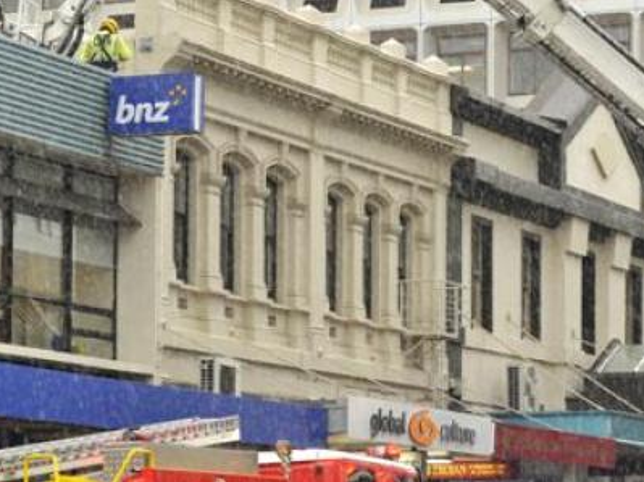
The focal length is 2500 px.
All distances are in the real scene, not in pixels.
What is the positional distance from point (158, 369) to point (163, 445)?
34.6 feet

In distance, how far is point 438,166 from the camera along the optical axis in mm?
44747

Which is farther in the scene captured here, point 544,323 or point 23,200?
point 544,323

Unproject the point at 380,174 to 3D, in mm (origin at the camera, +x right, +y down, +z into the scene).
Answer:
(992, -1129, 42739)

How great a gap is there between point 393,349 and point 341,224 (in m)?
2.68

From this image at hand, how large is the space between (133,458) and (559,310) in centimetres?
2553

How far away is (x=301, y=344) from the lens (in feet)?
132

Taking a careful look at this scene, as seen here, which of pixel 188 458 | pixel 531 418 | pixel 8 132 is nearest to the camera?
pixel 188 458

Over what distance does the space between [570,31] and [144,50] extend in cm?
643

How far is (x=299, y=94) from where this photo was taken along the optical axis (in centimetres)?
3959

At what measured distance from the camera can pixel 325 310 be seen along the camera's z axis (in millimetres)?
40804

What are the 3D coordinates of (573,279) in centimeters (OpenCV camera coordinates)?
(504, 78, 5015)

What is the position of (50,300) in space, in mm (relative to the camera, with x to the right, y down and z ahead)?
(-3738, 823, 34473)

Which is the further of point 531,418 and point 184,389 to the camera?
point 531,418

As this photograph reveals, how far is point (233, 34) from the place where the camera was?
1506 inches

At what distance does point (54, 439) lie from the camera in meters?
33.2

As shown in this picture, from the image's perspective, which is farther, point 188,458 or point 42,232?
point 42,232

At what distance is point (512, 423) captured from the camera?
41.1 m

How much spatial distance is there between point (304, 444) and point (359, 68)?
31.2ft

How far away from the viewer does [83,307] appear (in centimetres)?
3516

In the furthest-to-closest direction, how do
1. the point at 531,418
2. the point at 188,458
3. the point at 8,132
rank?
the point at 531,418
the point at 8,132
the point at 188,458

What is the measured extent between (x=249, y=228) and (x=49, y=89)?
19.3ft

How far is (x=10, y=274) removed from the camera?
33.6 metres
